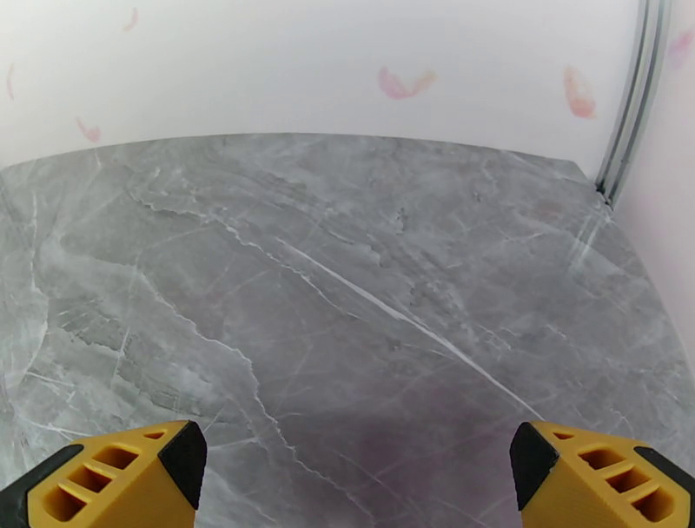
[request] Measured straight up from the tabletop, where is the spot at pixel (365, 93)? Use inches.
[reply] 2.2 inches
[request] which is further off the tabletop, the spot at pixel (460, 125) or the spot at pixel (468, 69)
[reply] the spot at pixel (468, 69)
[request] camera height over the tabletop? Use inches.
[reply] 7.5 inches
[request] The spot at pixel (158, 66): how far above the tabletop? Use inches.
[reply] 4.3 inches
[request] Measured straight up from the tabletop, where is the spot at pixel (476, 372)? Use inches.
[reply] 0.0 inches
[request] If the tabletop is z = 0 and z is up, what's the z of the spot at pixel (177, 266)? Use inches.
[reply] 0.0 inches
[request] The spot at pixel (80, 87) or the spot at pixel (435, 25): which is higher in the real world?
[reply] the spot at pixel (435, 25)
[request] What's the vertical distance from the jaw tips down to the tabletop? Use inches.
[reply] 3.7 inches
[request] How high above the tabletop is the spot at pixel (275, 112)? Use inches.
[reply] 1.1 inches
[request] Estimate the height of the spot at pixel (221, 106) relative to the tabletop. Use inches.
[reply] 1.6 inches
